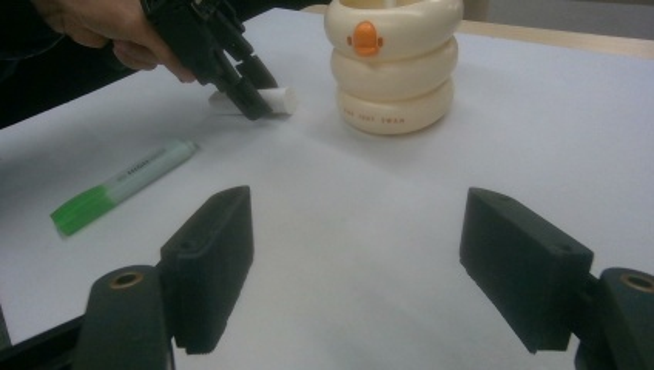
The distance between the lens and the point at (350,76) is 10.2 in.
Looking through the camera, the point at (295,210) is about 9.5 in away.
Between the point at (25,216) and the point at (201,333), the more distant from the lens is the point at (25,216).
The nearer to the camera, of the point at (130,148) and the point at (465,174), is the point at (465,174).
